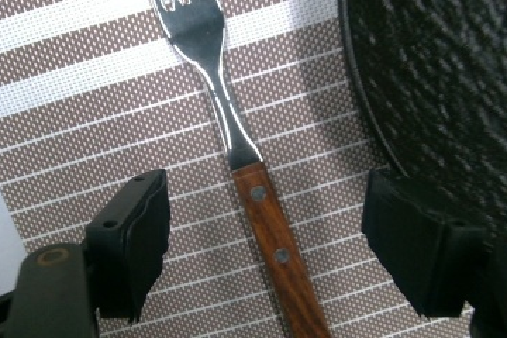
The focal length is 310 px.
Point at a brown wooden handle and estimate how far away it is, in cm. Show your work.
Pixel: (302, 311)
Edges: (263, 260), (296, 248)
Apparent size = sqrt((296 - 263)**2 + (260 - 248)**2) = 35 px
Physical size ~ 1.4 cm
Depth = focal length * physical size / apparent size = 310 * 1.4 / 35 = 12.4 cm
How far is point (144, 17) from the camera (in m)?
0.117
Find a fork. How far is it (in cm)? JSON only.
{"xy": [192, 21], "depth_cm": 11.6}
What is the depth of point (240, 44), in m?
0.120
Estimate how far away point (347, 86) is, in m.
0.125
